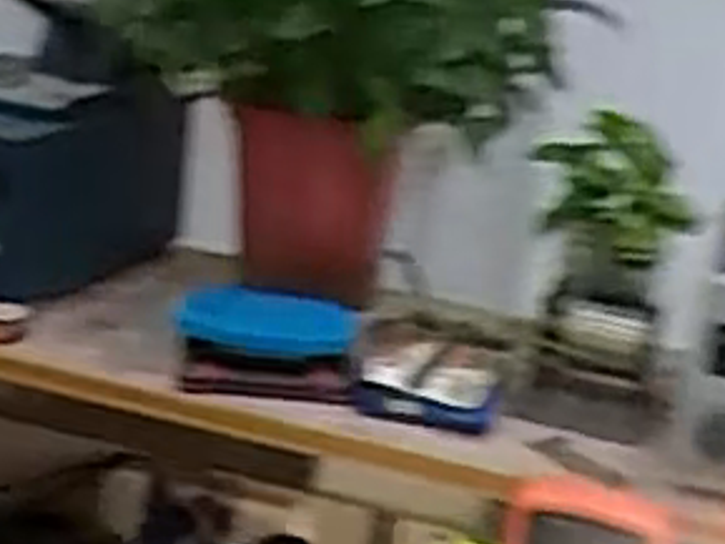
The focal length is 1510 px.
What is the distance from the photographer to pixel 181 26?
3.561ft

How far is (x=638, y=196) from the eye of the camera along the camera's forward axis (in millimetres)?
1108

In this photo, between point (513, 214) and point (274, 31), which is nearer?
point (274, 31)

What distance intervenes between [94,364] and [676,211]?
1.446 ft

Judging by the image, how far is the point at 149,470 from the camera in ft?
4.422

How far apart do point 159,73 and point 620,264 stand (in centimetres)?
36.9

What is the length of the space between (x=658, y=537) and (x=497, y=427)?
16.0 cm

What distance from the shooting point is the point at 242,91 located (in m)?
1.102

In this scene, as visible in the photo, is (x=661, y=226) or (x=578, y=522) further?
(x=661, y=226)

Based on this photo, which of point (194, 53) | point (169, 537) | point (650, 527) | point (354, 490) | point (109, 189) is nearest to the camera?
point (169, 537)

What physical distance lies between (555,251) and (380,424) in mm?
197

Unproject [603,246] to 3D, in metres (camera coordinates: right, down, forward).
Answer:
(0.177, -0.018, 1.105)

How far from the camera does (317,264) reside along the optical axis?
1210 mm

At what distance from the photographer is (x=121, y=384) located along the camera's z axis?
101.0cm

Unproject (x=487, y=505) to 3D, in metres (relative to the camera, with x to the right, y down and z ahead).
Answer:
(0.079, 0.146, 0.947)

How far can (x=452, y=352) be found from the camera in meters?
1.070

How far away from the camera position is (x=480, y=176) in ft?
3.977

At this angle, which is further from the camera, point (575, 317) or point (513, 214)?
point (513, 214)

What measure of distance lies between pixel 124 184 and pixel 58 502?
317 millimetres

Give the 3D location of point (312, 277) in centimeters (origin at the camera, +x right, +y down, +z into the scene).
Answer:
(-4.0, 0.4, 122.5)

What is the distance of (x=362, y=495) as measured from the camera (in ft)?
3.244

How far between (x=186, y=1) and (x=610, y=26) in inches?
15.76

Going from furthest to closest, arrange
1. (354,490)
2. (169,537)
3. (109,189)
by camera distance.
1. (109,189)
2. (354,490)
3. (169,537)
